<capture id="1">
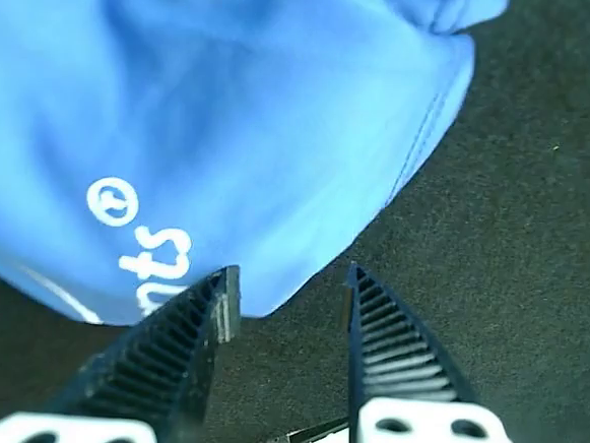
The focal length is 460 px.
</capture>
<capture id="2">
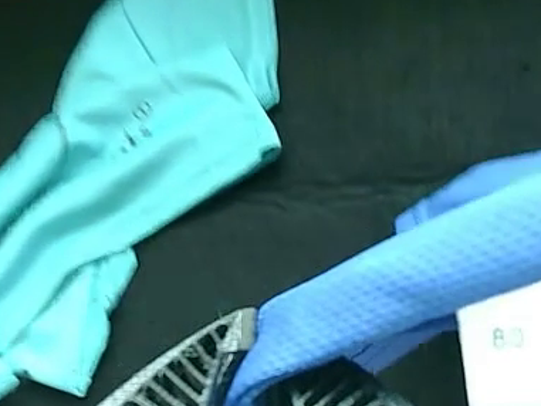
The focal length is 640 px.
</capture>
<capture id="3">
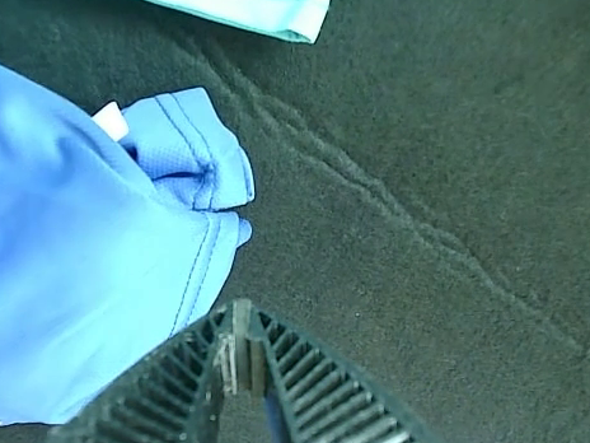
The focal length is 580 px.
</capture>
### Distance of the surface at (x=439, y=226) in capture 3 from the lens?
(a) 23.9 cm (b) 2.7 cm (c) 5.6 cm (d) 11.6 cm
a

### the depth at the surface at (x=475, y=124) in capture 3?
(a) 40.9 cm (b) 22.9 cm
b

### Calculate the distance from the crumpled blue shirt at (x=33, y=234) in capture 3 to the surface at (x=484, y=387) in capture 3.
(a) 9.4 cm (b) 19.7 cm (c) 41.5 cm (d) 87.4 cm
b

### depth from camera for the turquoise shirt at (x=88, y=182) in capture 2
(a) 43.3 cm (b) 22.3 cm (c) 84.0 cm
a

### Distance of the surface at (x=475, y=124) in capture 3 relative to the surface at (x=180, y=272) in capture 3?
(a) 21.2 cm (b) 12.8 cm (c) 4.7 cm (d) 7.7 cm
b

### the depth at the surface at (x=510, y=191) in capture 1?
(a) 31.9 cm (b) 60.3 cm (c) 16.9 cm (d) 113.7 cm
c

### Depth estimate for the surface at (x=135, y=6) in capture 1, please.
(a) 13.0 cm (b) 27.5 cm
a

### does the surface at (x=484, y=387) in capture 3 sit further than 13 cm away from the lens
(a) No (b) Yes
b

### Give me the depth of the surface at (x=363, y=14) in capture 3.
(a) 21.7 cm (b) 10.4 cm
a

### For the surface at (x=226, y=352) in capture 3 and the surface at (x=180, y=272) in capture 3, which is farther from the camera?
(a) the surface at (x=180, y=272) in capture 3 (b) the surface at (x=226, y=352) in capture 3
a

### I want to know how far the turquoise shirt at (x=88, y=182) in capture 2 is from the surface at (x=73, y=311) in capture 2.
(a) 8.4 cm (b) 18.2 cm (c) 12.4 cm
a

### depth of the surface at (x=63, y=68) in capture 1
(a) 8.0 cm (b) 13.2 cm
b

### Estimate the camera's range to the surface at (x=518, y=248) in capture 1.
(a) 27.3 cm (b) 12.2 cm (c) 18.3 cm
c

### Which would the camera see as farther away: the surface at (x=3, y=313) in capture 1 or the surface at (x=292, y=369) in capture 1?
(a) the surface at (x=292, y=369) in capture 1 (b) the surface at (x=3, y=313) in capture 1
a

